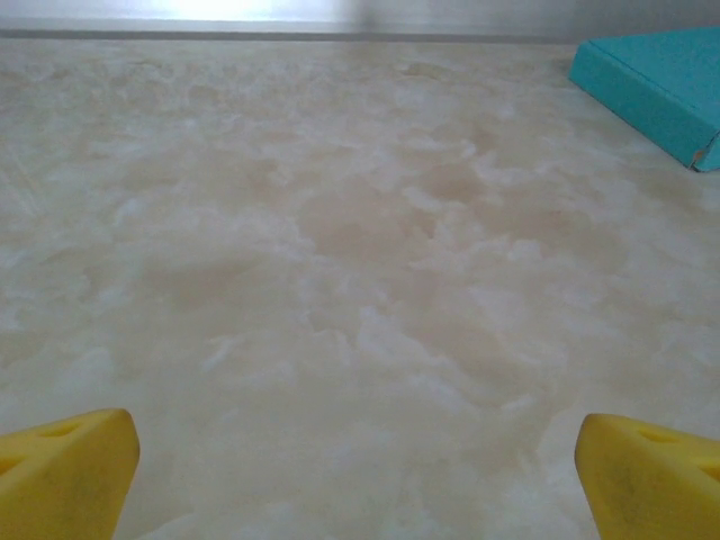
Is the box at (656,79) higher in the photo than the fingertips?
Yes.
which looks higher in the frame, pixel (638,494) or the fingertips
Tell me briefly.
In the frame, the fingertips appear higher than pixel (638,494).
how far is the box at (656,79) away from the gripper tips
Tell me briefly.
About 33.0 centimeters from the box.
